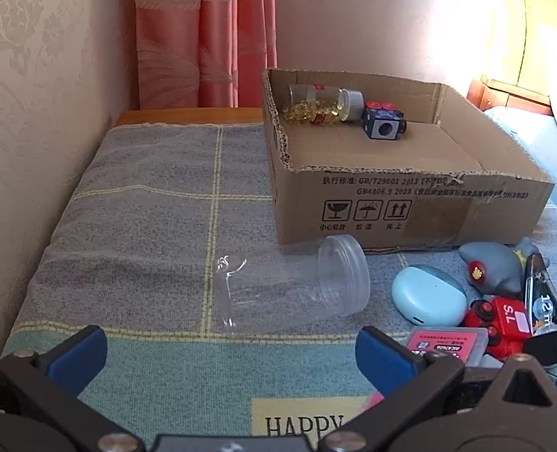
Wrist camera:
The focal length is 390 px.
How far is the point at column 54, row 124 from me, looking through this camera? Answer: approx. 31.8 centimetres
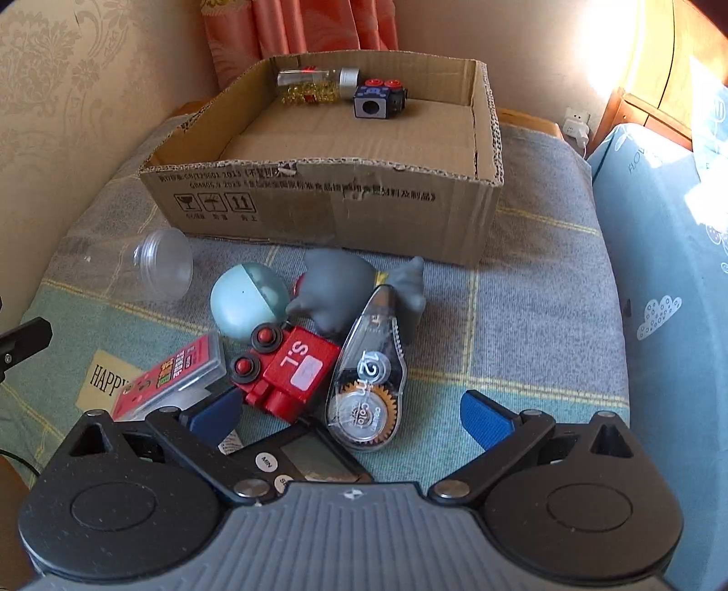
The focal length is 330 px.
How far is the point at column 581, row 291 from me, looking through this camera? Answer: approx. 21.7 centimetres
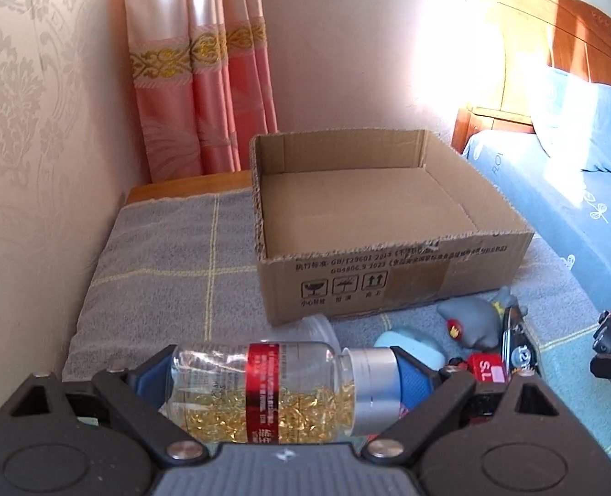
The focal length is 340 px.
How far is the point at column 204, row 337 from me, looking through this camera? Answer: approx. 27.6 centimetres
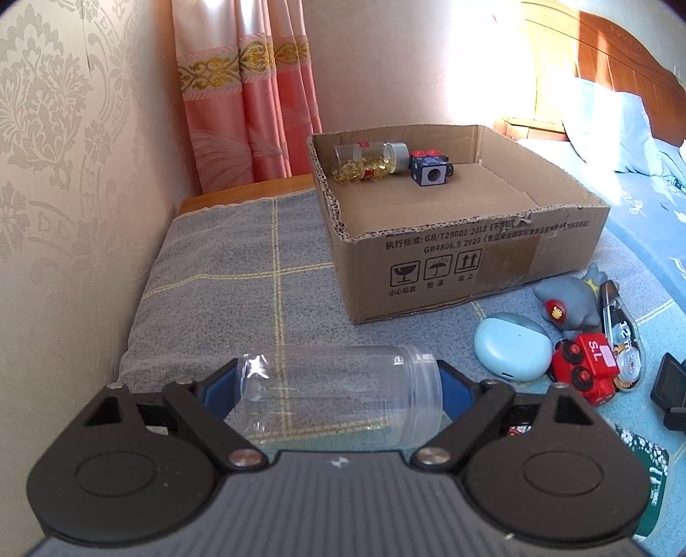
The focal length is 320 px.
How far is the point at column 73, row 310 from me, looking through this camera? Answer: approx. 18.0 centimetres
